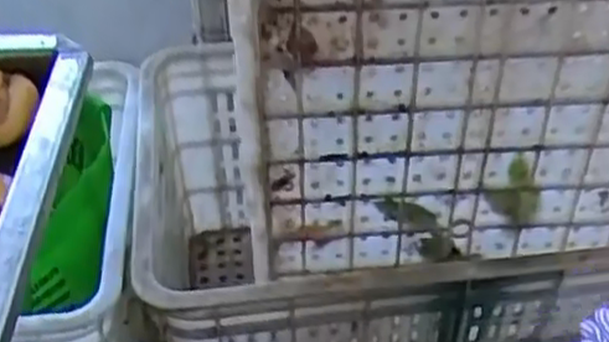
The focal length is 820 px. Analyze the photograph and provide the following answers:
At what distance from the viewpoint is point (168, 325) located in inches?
24.96

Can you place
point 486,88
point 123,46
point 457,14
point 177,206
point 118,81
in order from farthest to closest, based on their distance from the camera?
1. point 123,46
2. point 177,206
3. point 118,81
4. point 486,88
5. point 457,14

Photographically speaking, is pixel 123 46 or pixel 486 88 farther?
pixel 123 46

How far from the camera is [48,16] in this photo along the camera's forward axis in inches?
53.12

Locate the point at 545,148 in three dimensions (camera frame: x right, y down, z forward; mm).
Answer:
(173, -17, 589)

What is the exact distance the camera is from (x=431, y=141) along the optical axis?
588 mm

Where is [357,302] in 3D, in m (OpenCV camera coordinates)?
(0.041, 0.101, 0.622)

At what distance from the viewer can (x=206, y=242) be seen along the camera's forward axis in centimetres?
92.9

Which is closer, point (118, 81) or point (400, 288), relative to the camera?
point (400, 288)

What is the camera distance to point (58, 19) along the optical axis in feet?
4.41

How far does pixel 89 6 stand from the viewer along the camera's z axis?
1.30m

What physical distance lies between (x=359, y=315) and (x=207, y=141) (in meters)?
0.30

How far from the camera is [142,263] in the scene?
24.31 inches

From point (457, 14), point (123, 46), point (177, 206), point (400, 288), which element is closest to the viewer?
point (457, 14)

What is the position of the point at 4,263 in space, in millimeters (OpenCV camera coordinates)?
(-152, 47, 412)

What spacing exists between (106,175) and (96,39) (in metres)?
0.70

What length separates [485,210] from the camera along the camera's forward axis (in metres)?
0.63

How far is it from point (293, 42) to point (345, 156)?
10.4 centimetres

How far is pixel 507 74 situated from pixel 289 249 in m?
0.22

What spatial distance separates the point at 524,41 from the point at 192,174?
45.6 centimetres

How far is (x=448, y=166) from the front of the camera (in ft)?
1.97

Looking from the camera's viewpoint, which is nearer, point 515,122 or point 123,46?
point 515,122

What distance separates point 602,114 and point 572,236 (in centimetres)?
12.9
